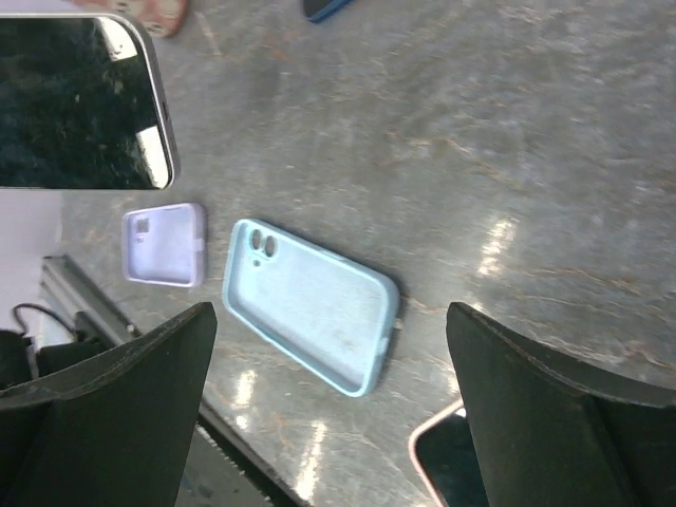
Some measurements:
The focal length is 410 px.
Q1. Need depth of point x=77, y=176 from the camera. [cm]
A1. 18.1 centimeters

Q2. Need depth of point x=479, y=489 from the camera. [cm]
A2. 19.2 centimeters

Q3. Need depth of point x=606, y=88 from the camera. [cm]
A3. 16.9 centimeters

Q4. Need depth of point x=315, y=239 from the camera. [cm]
A4. 27.9 centimeters

